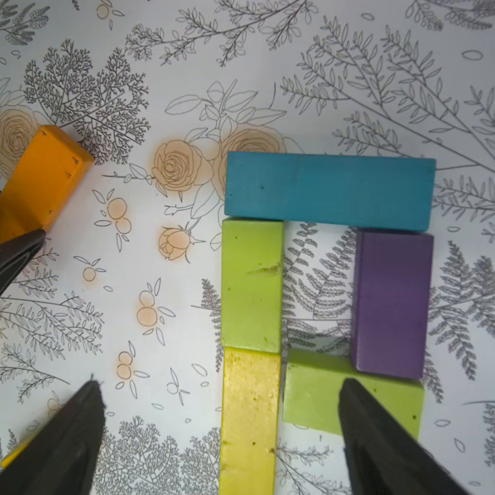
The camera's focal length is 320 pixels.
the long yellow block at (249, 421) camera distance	16.1 cm
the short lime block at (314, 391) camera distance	15.1 cm
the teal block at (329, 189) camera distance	14.3 cm
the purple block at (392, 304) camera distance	14.1 cm
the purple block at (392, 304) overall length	6.1 cm
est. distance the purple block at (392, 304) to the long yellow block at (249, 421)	8.8 cm
